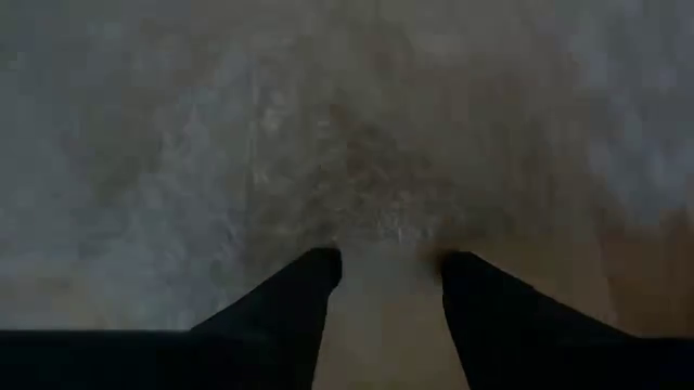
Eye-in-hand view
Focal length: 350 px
The fingertips will meet the bubble wrap sheet near (378, 234) after a gripper-frame move of 0.2 cm left, 1.1 cm up and 0.6 cm back.
